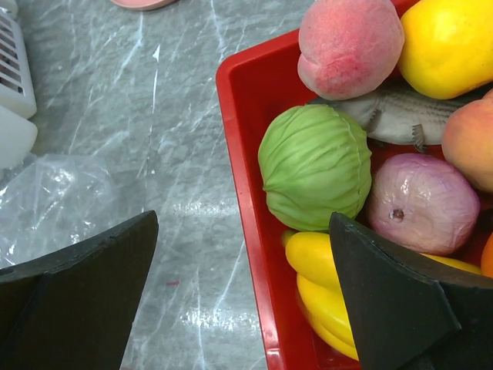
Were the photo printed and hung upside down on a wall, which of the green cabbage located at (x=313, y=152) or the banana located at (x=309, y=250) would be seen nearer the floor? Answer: the green cabbage
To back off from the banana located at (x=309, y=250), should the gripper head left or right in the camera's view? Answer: left
